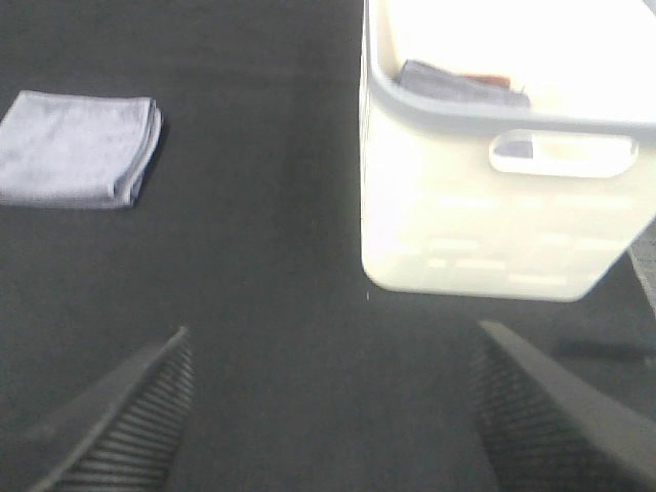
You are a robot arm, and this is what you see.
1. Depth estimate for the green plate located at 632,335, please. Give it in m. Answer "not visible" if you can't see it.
not visible
2. At which pixel can you see the white basket, and how far away, in m? Answer "not visible" if you can't see it.
492,226, 0.393 metres
